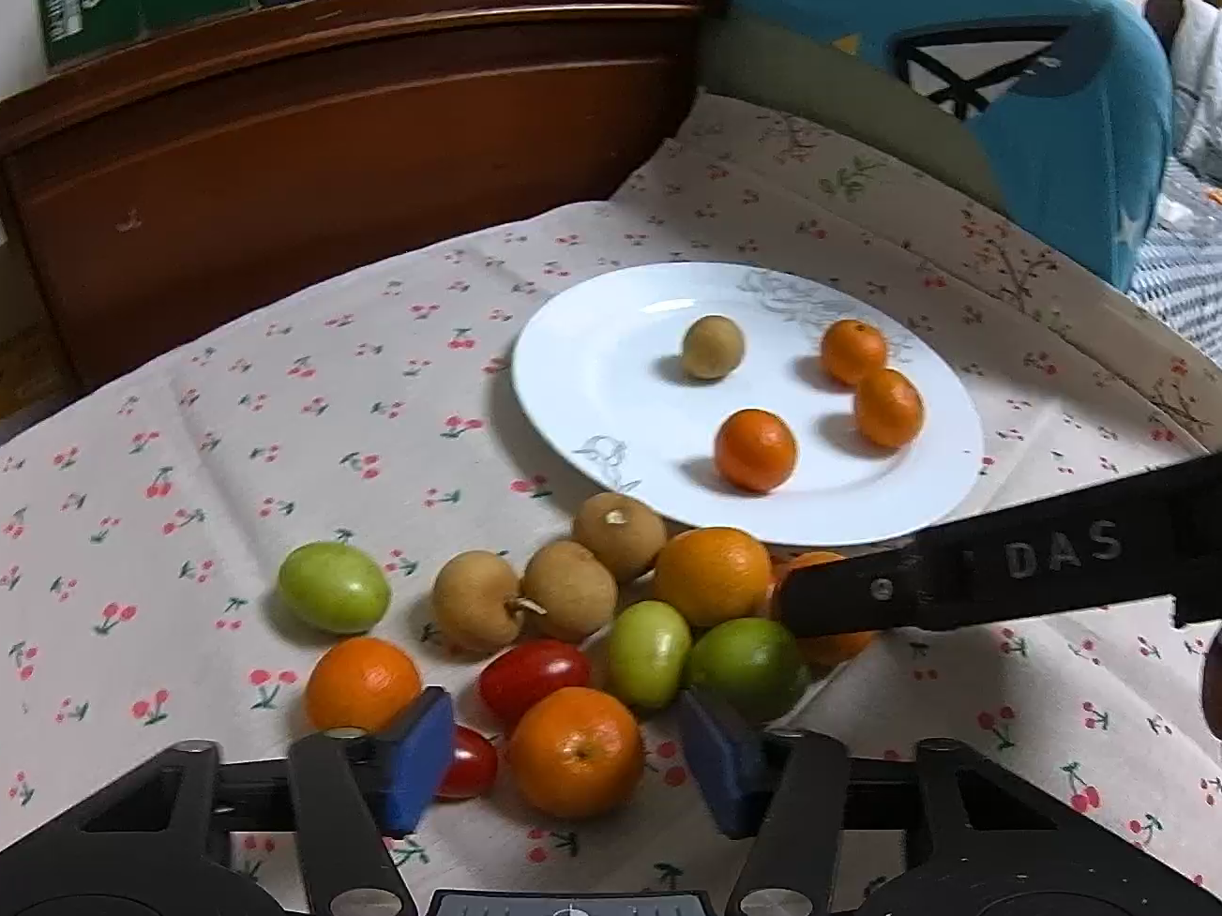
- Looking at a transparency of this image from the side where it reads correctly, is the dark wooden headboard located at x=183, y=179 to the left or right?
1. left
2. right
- 1
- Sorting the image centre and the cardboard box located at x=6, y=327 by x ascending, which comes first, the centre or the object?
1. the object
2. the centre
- 1
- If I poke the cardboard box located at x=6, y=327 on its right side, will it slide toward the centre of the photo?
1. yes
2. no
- 2
